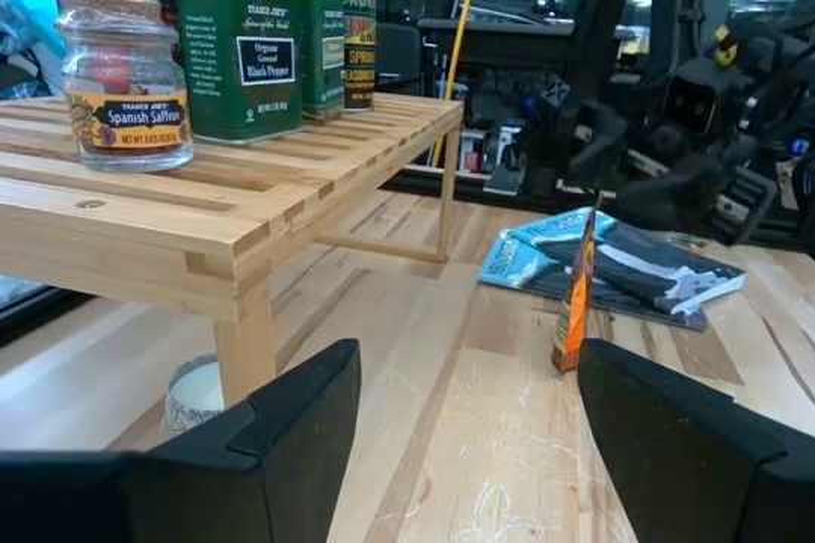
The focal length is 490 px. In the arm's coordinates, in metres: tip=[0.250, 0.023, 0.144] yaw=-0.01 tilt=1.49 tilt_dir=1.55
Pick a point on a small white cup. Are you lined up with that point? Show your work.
Small white cup: pixel (196, 392)
Going straight down, the gripper lands: below the picture
Offset right in the picture ≈ -0.133 m
Offset up in the picture ≈ 0.149 m
Picture right, in the arm's axes = (cos(yaw), sin(yaw)) = (cos(-0.01), sin(-0.01)) = (1.000, -0.010)
Picture up, in the arm's axes = (-sin(yaw), cos(yaw)) = (0.010, 1.000)
Move = offset right × picture right + offset up × picture up = -0.133 × (1.000, -0.010) + 0.149 × (0.010, 1.000) = (-0.132, 0.150) m
Goal = tip + move = (0.250, 0.023) + (-0.132, 0.150) = (0.118, 0.173) m
Distance to move = √((-0.132)² + 0.150²) = 0.200 m
Lined up (within 0.02 m)? 0.200 ≥ 0.02, so no
